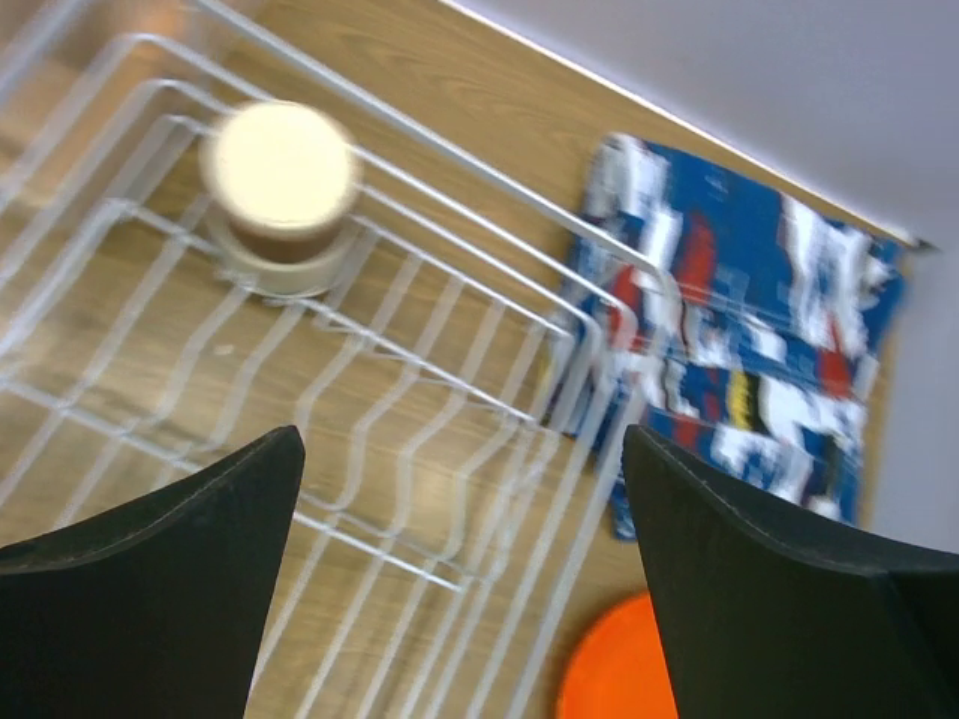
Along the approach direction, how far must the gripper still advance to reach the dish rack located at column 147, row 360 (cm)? 13.6 centimetres in the pointing direction.
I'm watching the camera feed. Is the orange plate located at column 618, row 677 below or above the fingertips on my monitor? In the photo, the orange plate located at column 618, row 677 is below the fingertips.
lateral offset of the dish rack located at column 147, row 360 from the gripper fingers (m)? 0.184 metres left, roughly.
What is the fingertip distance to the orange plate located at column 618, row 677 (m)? About 0.299 metres straight-line.
